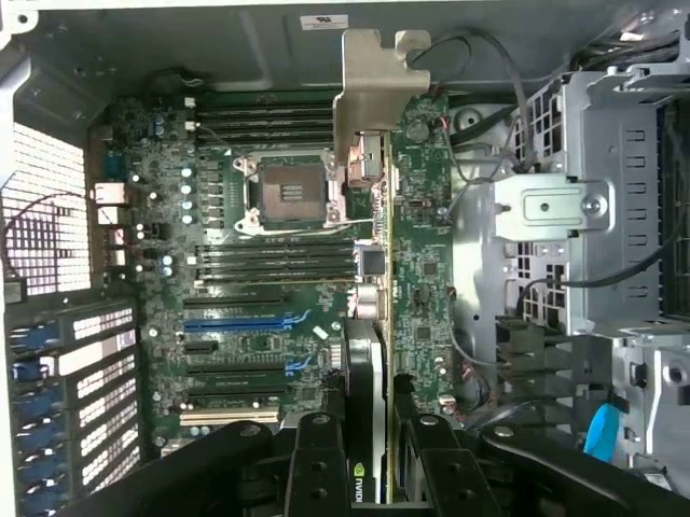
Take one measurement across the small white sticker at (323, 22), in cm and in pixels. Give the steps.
True size ≈ 3.1 cm
Endpoints: (300, 23), (347, 22)
Size in the image = sqrt((347 - 300)^2 + (23 - 22)^2) = 47 px
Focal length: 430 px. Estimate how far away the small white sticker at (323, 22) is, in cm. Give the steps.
Distance = focal length * true size / size in the image = 430 * 3.1 / 47 = 28.4 cm
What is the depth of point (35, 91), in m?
0.257
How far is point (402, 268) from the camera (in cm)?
38.5
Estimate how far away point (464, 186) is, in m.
0.387
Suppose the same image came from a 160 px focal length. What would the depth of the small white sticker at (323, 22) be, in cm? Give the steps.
Distance = focal length * true size / size in the image = 160 * 3.1 / 47 = 10.6 cm
